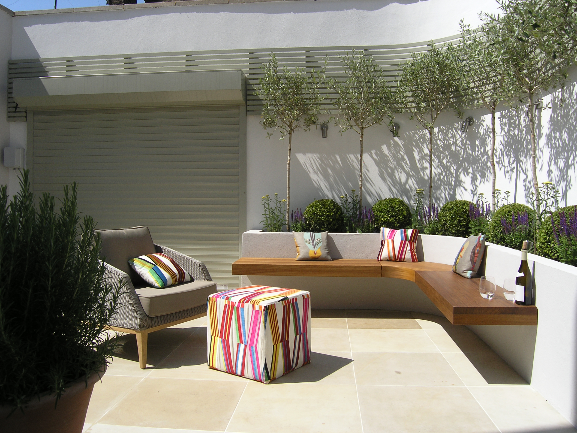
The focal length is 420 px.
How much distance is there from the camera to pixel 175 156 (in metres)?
5.95

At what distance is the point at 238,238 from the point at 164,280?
2244 mm

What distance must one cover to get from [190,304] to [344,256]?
7.03 ft

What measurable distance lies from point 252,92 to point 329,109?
1094mm

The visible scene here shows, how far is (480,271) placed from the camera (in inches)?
150

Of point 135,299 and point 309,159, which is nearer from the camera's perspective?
point 135,299

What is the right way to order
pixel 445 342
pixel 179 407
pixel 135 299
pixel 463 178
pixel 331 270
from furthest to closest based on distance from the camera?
1. pixel 463 178
2. pixel 331 270
3. pixel 445 342
4. pixel 135 299
5. pixel 179 407

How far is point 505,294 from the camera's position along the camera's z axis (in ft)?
9.37

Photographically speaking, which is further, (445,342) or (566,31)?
(445,342)

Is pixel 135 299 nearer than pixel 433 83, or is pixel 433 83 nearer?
pixel 135 299

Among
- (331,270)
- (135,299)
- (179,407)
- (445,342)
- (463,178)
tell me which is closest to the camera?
(179,407)

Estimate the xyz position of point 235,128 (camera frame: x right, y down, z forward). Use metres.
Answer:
(-0.75, -1.24, 5.86)

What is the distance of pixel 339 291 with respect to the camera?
16.4ft

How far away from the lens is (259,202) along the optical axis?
19.1 feet

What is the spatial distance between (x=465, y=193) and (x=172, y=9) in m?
4.83

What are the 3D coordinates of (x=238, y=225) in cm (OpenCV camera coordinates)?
(-70, 13, 585)

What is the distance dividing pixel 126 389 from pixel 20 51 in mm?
5783

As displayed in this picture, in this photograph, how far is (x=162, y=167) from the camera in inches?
235

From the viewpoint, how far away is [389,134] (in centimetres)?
570

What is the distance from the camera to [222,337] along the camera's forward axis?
9.93ft

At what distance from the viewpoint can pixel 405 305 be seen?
4895mm

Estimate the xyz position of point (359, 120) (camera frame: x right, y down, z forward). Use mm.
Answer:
(898, -1218, 5266)

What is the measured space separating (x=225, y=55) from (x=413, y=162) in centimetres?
302
